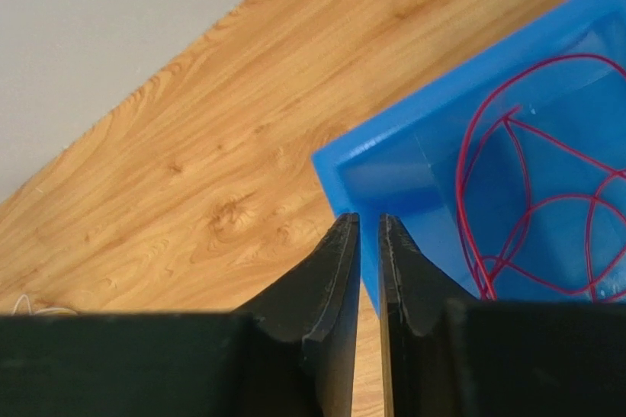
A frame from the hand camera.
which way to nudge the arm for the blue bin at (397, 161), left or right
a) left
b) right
b
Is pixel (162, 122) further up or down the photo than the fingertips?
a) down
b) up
b
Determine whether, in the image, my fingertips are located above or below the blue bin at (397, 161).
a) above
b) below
b
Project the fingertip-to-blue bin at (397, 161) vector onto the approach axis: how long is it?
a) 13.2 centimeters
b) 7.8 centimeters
b
